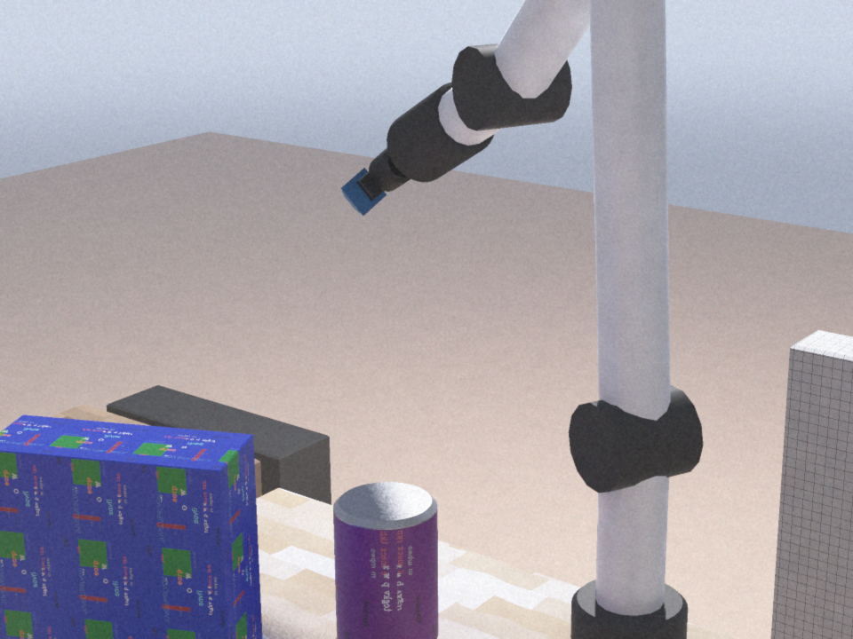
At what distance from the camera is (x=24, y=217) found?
572.3cm

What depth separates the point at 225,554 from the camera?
3.164ft

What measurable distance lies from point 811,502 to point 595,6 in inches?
51.28

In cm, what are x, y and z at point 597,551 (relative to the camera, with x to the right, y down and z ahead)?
(12.1, 16.5, 113.0)

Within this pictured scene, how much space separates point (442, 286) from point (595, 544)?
5.945 feet

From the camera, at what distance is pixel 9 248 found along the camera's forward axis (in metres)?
5.333

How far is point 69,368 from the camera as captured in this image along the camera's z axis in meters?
4.183

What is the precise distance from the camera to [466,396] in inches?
156.08

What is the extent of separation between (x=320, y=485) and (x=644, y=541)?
2.143 m

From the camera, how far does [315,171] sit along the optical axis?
6403 millimetres

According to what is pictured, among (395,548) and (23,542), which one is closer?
(23,542)

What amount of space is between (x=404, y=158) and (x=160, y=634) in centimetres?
47.7

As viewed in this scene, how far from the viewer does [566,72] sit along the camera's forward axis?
1.197 m

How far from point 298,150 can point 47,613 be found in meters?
5.872

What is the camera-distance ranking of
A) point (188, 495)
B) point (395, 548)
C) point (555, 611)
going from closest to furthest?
point (188, 495)
point (395, 548)
point (555, 611)

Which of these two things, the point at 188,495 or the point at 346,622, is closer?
the point at 188,495

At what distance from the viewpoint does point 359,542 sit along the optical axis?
1.100 meters

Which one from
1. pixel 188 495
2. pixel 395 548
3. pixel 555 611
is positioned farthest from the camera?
pixel 555 611

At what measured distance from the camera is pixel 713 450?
11.879ft

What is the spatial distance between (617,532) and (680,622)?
8.2 centimetres

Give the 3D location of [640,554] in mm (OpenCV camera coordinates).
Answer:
(148, 163, 1104)

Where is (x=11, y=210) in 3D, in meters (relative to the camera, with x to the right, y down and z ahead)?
(-1.521, -0.398, 5.826)
